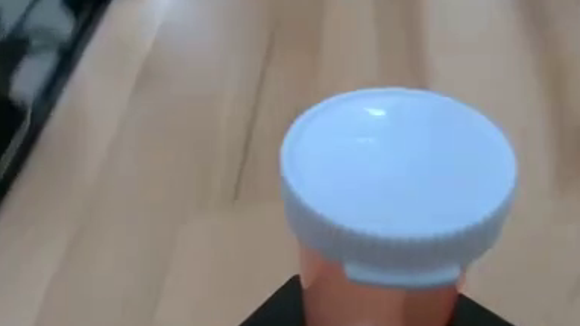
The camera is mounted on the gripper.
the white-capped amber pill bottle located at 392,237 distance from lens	2.0 inches
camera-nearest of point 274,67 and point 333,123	Point 333,123
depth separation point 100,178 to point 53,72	2.7 inches
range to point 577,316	4.7 inches
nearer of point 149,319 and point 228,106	Point 149,319
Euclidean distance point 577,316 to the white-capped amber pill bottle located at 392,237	3.9 inches
